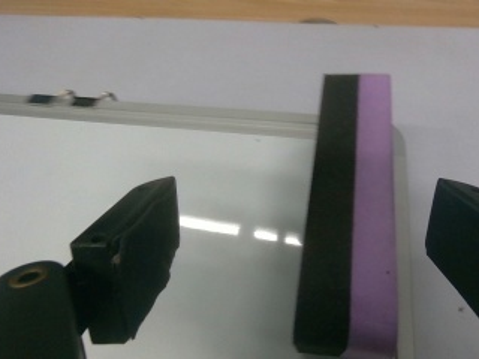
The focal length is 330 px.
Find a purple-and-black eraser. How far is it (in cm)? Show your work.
Location: (351, 225)
Edge pixels: (307, 216), (394, 216)
Apparent size = 394 − 307 = 87 px
Physical size ≈ 2.8 cm
Depth = focal length × physical size ÷ apparent size = 330 × 2.8 ÷ 87 = 10.6 cm
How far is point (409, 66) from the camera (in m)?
0.226
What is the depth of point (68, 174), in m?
0.188
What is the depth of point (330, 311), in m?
0.089
